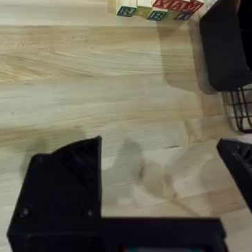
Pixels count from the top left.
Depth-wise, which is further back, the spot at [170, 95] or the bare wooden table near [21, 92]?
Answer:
the spot at [170, 95]
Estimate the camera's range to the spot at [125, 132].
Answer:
around 17.3 in
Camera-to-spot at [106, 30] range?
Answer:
around 18.0 in
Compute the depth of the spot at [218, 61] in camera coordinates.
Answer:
around 17.6 in
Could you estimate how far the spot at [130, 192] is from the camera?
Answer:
around 16.7 in
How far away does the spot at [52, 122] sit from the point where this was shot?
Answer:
around 15.5 in
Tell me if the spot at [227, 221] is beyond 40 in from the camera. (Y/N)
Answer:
N
